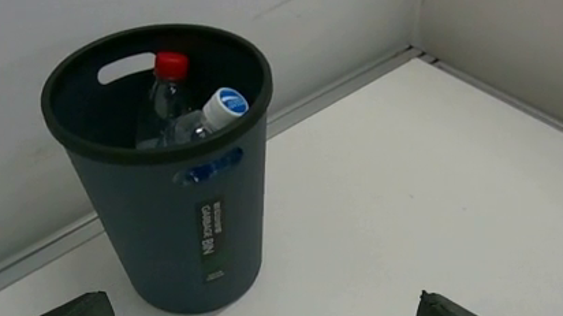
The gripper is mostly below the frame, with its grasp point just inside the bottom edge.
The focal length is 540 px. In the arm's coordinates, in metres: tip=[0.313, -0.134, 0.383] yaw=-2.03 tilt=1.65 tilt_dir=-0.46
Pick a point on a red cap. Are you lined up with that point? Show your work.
Red cap: pixel (172, 66)
Going straight down, the gripper lands: below the image
Gap right in the image ≈ -0.104 m
Gap up in the image ≈ 0.390 m
Image right, in the arm's axes = (cos(yaw), sin(yaw)) = (cos(-2.03), sin(-2.03)) = (-0.443, -0.896)
Image up, in the arm's axes = (-sin(yaw), cos(yaw)) = (0.896, -0.443)
Move = gap right × image right + gap up × image up = -0.104 × (-0.443, -0.896) + 0.390 × (0.896, -0.443) = (0.396, -0.080) m
New position = tip + move = (0.313, -0.134) + (0.396, -0.080) = (0.709, -0.214) m
Distance to move = √(0.396² + (-0.080)²) = 0.404 m
Lined up (within 0.02 m)? 0.404 ≥ 0.02, so no
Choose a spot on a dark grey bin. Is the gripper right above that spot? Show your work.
Dark grey bin: pixel (187, 238)
Going straight down, the gripper lands: below the image
Gap right in the image ≈ -0.088 m
Gap up in the image ≈ 0.245 m
Image right, in the arm's axes = (cos(yaw), sin(yaw)) = (cos(-2.03), sin(-2.03)) = (-0.443, -0.896)
Image up, in the arm's axes = (-sin(yaw), cos(yaw)) = (0.896, -0.443)
Move = gap right × image right + gap up × image up = -0.088 × (-0.443, -0.896) + 0.245 × (0.896, -0.443) = (0.259, -0.030) m
New position = tip + move = (0.313, -0.134) + (0.259, -0.030) = (0.572, -0.164) m
Distance to move = √(0.259² + (-0.030)²) = 0.261 m
Lined up (within 0.02 m)? 0.261 ≥ 0.02, so no
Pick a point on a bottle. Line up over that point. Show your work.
Bottle: pixel (166, 104)
Going straight down, the gripper lands: below the image
Gap right in the image ≈ -0.115 m
Gap up in the image ≈ 0.378 m
Image right, in the arm's axes = (cos(yaw), sin(yaw)) = (cos(-2.03), sin(-2.03)) = (-0.443, -0.896)
Image up, in the arm's axes = (-sin(yaw), cos(yaw)) = (0.896, -0.443)
Move = gap right × image right + gap up × image up = -0.115 × (-0.443, -0.896) + 0.378 × (0.896, -0.443) = (0.390, -0.064) m
New position = tip + move = (0.313, -0.134) + (0.390, -0.064) = (0.703, -0.198) m
Distance to move = √(0.390² + (-0.064)²) = 0.395 m
Lined up before moving (within 0.02 m)? 0.395 ≥ 0.02, so no
